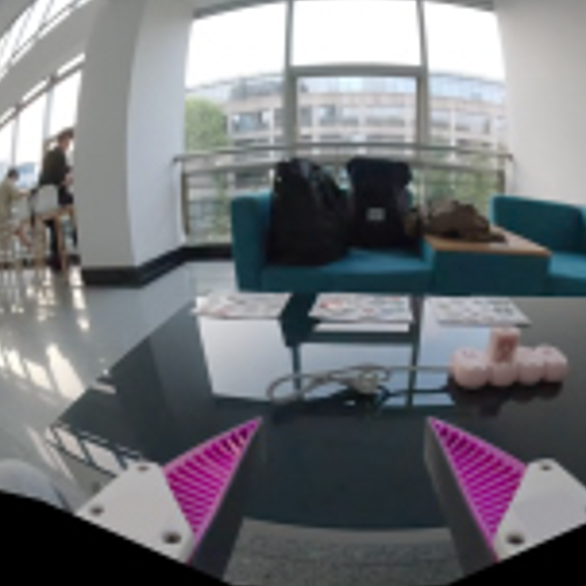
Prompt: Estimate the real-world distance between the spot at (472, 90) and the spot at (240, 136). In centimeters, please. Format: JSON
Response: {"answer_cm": 234.1}

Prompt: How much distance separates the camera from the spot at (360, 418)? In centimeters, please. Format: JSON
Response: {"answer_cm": 38.6}

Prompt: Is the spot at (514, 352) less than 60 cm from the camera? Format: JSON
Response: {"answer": true}

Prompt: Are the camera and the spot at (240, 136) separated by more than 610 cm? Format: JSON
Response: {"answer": false}

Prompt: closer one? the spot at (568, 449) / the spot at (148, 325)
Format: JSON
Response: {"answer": "spot at (568, 449)"}

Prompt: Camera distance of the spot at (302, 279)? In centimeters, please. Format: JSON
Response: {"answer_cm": 114.7}

